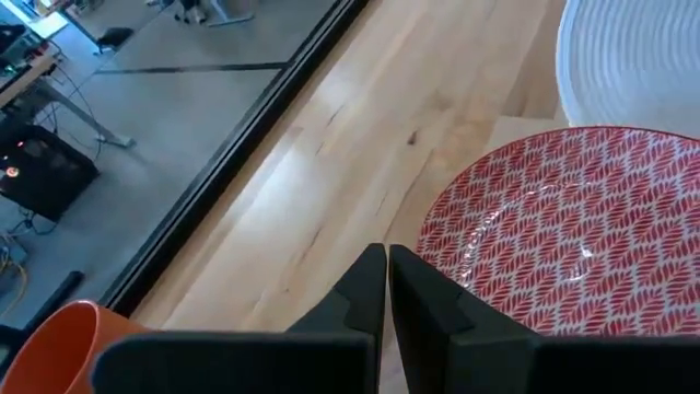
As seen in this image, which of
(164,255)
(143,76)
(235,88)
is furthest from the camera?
(143,76)

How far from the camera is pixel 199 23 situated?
3.528 metres

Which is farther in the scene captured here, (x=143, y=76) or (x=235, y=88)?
(x=143, y=76)

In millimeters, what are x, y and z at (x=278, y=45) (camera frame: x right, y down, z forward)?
(-555, -1154, 2628)

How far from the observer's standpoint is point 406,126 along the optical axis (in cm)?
36.3

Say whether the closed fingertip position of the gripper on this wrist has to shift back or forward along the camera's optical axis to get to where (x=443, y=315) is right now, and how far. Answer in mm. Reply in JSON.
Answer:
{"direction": "back", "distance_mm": 46}

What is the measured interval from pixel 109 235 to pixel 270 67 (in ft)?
4.713

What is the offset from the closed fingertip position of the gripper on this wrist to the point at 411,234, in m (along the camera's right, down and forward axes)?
(0.038, 0.009, 0.179)

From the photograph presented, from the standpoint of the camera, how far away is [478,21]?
429 mm

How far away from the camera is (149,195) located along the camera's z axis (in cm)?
201.3

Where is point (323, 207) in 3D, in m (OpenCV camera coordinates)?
(-0.029, 0.007, 0.354)

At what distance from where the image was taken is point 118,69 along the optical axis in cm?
351.3

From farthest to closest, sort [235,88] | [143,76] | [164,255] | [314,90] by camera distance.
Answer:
1. [143,76]
2. [235,88]
3. [314,90]
4. [164,255]

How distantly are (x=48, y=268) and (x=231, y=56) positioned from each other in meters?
1.880

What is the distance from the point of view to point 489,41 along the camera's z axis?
0.398m

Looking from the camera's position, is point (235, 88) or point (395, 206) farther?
point (235, 88)

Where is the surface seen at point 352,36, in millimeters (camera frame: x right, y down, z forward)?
(0, -250, 539)

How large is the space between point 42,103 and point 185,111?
2.615 ft

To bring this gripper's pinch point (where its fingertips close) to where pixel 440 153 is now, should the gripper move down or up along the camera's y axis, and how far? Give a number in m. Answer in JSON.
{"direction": "up", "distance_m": 0.061}

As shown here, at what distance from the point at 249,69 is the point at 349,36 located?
2205 mm

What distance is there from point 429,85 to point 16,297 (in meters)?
2.493

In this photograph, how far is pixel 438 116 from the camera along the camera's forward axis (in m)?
0.352

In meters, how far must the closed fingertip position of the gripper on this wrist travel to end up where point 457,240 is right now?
0.159

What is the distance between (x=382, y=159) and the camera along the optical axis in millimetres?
352

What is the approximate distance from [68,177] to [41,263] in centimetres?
56.0

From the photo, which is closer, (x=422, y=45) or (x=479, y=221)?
(x=479, y=221)

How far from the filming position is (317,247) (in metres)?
0.326
